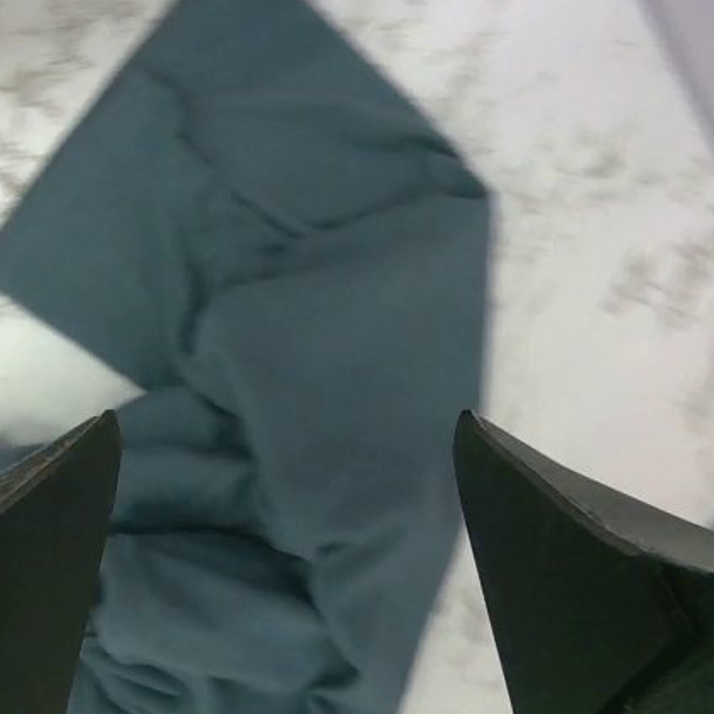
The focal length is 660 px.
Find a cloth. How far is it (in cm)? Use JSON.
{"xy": [256, 232], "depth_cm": 36.7}
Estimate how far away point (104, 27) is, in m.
0.352
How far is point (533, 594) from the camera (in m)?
0.102
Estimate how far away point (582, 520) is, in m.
0.088
